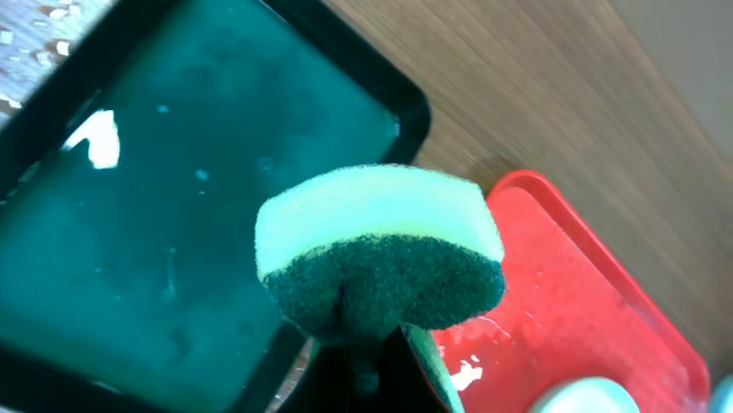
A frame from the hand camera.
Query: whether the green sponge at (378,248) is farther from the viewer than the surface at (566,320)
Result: No.
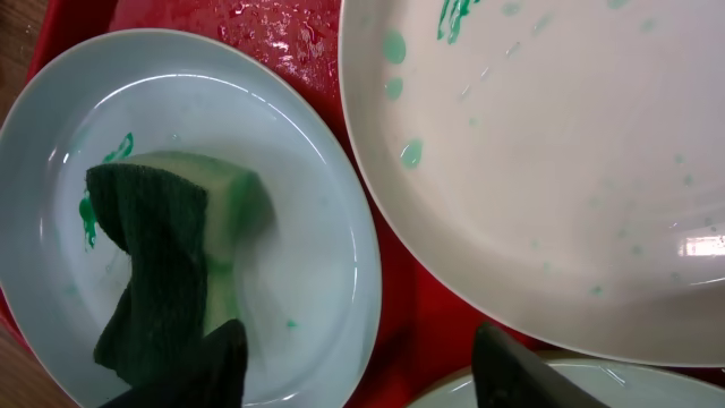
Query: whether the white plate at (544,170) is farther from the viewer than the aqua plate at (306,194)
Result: No.
